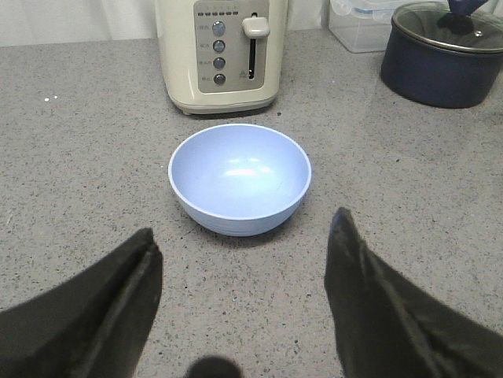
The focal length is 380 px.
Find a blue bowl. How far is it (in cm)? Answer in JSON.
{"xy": [240, 176], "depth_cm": 41.3}
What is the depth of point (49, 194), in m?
0.398
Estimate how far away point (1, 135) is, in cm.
46.7
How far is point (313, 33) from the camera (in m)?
0.726
